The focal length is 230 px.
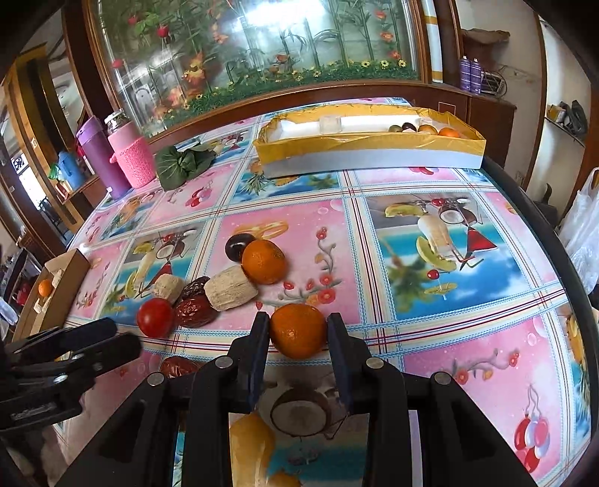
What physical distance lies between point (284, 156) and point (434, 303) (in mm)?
208

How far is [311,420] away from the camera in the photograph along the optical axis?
10.2 cm

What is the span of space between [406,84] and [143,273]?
1.343m

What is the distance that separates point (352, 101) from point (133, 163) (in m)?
0.487

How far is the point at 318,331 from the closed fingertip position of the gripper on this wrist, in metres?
0.020

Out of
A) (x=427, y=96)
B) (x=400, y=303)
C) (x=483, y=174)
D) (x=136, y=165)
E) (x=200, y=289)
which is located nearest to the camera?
(x=400, y=303)

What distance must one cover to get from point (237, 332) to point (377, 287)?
9.9cm

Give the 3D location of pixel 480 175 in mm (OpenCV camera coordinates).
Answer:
(233, -105, 207)

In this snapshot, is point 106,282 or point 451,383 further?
point 106,282

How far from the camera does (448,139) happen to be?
195 millimetres

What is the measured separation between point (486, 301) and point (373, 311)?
86 mm

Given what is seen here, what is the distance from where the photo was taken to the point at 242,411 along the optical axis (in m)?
0.063

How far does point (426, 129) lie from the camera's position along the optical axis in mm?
253

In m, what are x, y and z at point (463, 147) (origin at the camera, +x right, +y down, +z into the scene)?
(0.200, -0.133, 0.196)

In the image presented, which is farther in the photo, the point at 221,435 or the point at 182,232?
the point at 182,232

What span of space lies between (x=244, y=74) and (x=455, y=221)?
1313mm

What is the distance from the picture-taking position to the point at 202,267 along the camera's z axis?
19.6 centimetres

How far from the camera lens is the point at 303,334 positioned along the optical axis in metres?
0.109

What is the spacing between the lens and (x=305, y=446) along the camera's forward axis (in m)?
0.092

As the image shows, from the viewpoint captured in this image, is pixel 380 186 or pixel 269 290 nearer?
pixel 269 290

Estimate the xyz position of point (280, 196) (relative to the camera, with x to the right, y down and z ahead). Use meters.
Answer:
(-0.017, -0.067, 0.241)

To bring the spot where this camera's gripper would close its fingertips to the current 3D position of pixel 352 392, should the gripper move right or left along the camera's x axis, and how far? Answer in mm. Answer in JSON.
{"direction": "right", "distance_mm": 18}

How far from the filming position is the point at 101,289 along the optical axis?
0.703ft

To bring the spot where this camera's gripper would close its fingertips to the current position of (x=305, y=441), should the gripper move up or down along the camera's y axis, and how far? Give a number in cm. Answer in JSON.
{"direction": "down", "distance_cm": 6.1}

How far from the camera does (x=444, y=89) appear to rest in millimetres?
777

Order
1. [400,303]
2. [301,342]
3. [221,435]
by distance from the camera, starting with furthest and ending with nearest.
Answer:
[400,303]
[301,342]
[221,435]

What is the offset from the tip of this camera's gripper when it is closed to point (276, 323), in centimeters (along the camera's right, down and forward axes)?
(-1.1, -0.3, -1.5)
